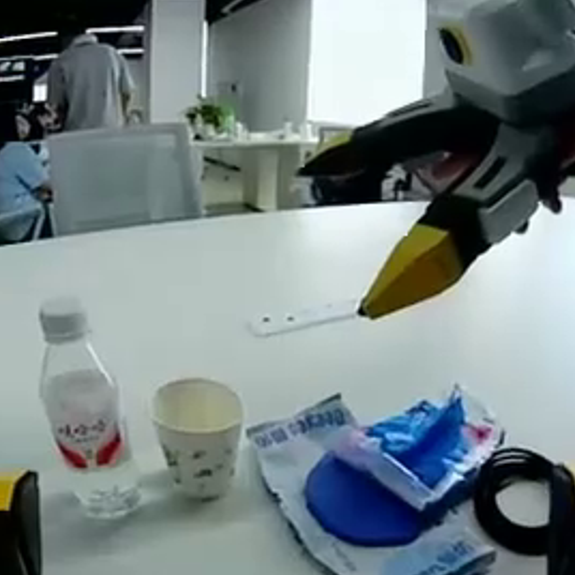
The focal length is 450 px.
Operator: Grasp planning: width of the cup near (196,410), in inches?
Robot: approx. 2.3 inches
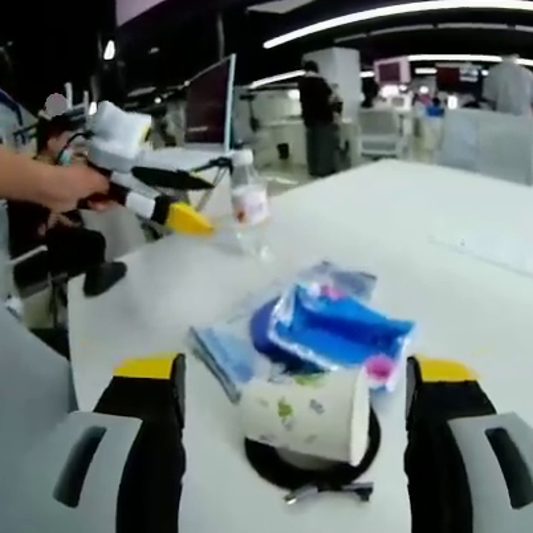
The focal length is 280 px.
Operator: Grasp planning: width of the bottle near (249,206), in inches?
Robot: approx. 2.3 inches
